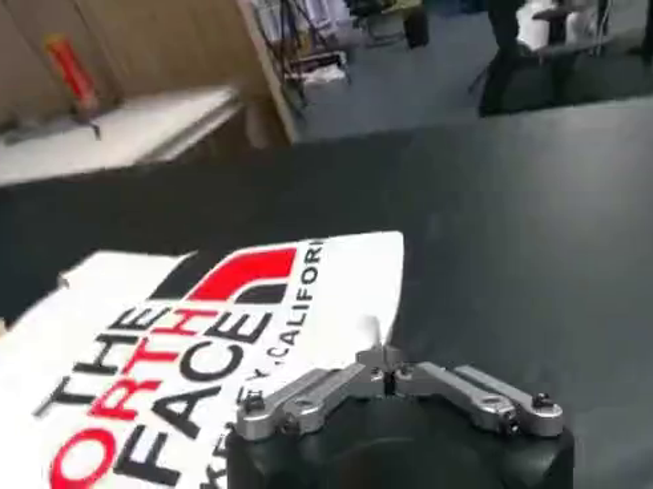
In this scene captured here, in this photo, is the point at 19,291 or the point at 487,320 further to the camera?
the point at 19,291

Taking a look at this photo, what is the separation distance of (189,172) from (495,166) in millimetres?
426

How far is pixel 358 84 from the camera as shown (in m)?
4.258

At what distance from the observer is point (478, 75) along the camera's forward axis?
3.488 m

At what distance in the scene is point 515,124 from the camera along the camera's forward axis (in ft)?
1.453

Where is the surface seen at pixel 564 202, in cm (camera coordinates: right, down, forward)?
(17.7, -3.1, 30.8)

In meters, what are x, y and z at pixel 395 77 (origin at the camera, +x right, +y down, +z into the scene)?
(0.662, -1.581, 4.091)

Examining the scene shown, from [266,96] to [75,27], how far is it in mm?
758

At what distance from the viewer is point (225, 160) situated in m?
0.638

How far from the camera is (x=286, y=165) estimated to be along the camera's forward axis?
544 mm

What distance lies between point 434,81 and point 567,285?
149.44 inches

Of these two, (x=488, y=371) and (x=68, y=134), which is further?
(x=68, y=134)

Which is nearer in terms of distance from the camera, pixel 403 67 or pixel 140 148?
pixel 140 148

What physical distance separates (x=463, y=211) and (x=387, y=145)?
0.187 metres

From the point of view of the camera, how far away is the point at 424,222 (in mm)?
345

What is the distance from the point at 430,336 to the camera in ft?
0.808

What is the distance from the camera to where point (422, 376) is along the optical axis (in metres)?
0.153

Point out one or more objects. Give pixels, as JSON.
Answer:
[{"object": "shirt", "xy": [202, 346]}]
